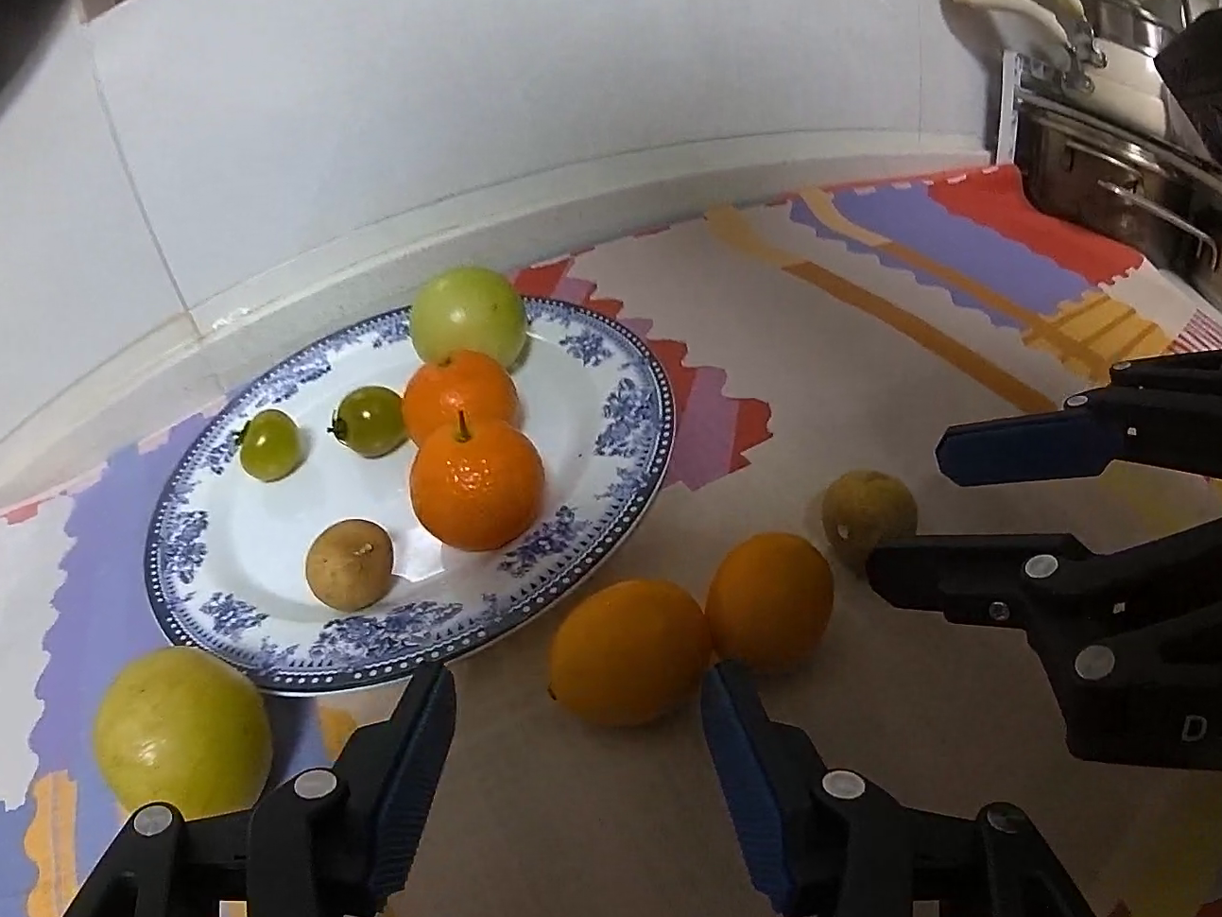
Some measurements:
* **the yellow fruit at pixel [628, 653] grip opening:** 3.6 centimeters
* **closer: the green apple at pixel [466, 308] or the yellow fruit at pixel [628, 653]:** The yellow fruit
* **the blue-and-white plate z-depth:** 19.6 centimeters
